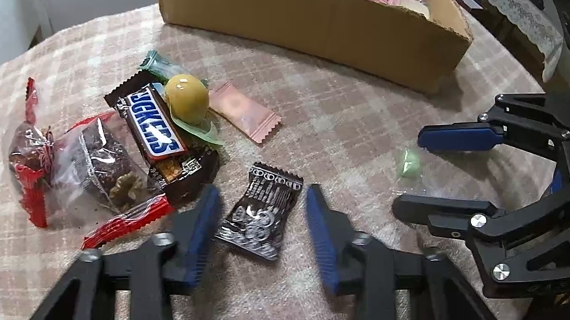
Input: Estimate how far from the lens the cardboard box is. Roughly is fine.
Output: The cardboard box sits about 0.17 meters away.
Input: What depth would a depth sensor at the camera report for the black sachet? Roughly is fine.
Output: Its depth is about 0.11 meters.
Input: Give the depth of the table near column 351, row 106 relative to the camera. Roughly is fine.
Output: 0.17 meters, roughly.
